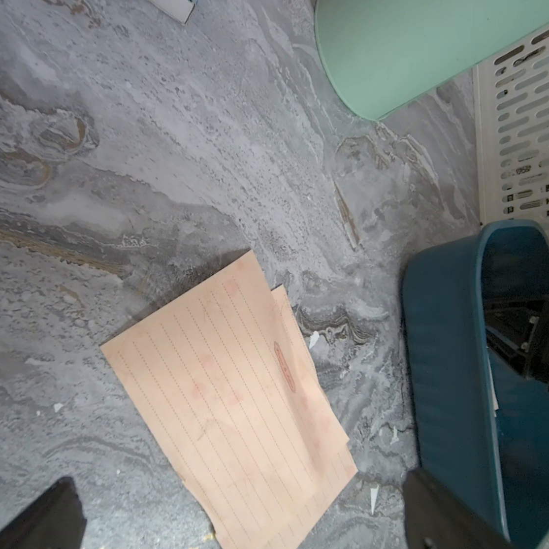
Q1. Current distance from fingertips to the tan stationery paper at (x=212, y=363)? Round it.
A1. Approximately 4 inches.

